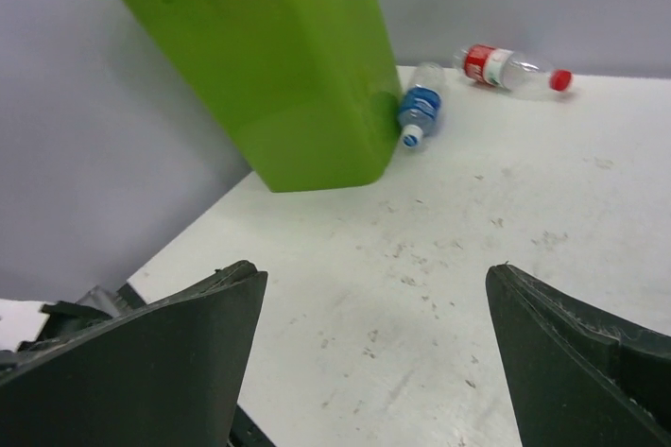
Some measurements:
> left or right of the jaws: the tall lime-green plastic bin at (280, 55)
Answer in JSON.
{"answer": "left"}
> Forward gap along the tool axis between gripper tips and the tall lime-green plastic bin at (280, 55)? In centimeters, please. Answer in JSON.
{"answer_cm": 40.5}
